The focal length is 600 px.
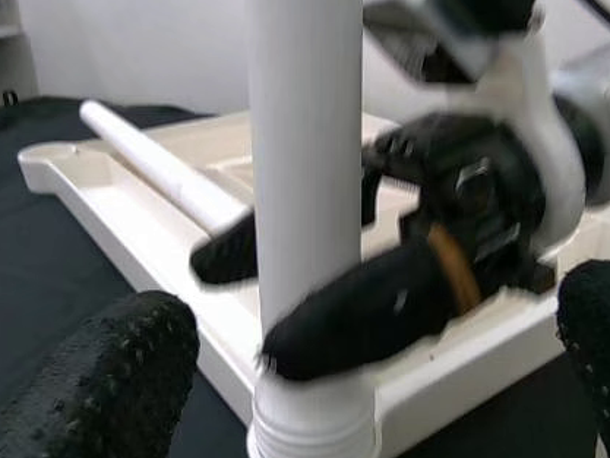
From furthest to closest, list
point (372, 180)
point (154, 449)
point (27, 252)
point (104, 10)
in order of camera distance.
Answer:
point (104, 10), point (27, 252), point (372, 180), point (154, 449)

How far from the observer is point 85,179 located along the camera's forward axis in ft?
1.812

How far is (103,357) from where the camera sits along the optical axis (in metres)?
0.074

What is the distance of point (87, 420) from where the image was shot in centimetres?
6.6

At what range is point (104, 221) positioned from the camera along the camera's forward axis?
16.91 inches

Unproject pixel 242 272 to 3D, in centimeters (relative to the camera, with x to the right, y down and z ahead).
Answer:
(-2.4, 1.7, 23.3)

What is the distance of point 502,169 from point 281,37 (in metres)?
0.083

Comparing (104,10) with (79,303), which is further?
(104,10)

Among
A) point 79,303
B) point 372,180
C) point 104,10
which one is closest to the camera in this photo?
point 372,180

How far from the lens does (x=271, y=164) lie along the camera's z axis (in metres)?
0.180

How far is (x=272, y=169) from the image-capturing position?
18.1cm

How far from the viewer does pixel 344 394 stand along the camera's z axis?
0.208 meters

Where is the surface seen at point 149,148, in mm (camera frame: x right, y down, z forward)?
(-128, -67, 505)

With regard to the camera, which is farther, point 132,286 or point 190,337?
point 132,286

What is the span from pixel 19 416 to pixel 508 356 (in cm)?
26.2

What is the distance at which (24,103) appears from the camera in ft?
2.902

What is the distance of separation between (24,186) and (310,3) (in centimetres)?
49.5

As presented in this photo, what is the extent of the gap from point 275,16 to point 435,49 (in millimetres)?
55

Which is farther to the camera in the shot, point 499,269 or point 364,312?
point 499,269

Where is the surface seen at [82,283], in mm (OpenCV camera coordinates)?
(-152, 37, 416)

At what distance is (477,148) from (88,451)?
16.1cm

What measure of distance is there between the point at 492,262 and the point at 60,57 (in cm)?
92.1

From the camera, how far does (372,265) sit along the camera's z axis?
0.169 m
